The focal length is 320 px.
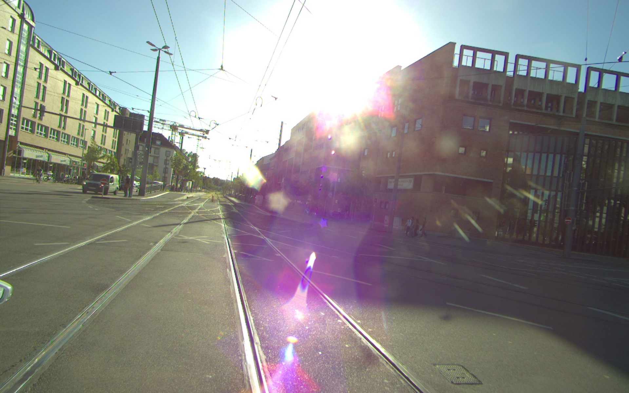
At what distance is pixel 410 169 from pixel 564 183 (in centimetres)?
1547

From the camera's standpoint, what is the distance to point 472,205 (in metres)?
35.1

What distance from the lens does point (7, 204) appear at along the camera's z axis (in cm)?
1192

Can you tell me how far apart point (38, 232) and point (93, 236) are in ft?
3.57

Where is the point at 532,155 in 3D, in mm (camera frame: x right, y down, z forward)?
(24156, -5333, 36106)

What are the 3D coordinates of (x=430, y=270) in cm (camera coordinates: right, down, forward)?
(346, 188, 977)

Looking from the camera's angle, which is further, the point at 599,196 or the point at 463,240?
the point at 599,196

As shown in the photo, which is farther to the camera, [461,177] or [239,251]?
[461,177]

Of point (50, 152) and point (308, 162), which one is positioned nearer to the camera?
point (50, 152)

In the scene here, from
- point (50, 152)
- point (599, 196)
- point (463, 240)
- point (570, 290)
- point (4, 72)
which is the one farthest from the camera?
point (50, 152)

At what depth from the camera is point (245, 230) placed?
1365 centimetres

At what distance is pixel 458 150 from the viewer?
3486cm

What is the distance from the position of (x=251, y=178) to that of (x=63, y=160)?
34.1 meters

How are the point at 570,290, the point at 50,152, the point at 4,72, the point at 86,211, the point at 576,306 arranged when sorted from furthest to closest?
the point at 50,152
the point at 4,72
the point at 86,211
the point at 570,290
the point at 576,306

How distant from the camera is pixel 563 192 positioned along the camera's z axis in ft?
110

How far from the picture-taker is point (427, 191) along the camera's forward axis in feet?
116

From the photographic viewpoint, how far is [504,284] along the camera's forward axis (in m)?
8.99

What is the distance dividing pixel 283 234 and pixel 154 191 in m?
30.9

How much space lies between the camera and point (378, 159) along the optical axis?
1805 inches

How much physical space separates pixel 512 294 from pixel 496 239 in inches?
1258

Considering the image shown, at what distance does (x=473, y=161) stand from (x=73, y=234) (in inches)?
1417

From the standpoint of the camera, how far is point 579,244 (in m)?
33.1

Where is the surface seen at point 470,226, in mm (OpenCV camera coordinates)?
(16750, 2167, 35079)
